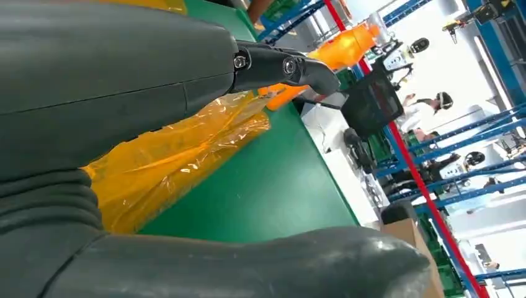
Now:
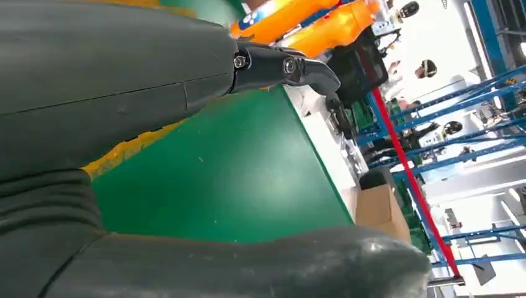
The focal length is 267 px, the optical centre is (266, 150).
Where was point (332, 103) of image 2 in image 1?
[350, 139]
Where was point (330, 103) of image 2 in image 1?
[349, 139]
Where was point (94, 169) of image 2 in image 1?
[158, 207]
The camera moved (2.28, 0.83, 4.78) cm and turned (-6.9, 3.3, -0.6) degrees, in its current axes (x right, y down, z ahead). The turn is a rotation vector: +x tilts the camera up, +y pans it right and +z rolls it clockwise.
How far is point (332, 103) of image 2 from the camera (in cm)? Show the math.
Match in image 1: (350, 139)
Lens distortion: small
With the camera's turn undone = (350, 139) rotated by (6.9, -3.3, 0.6) degrees = (335, 108)
Disparity in y = 108 − 103 = 5 px, too small to triangulate
Depth by eye ≈ 97.9 cm
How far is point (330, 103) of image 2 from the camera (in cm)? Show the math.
Match in image 1: (349, 139)
Lens distortion: small
With the camera's turn undone = (349, 139) rotated by (6.9, -3.3, 0.6) degrees = (334, 108)
Disparity in y = 108 − 103 = 5 px, too small to triangulate
Depth by eye ≈ 97.9 cm
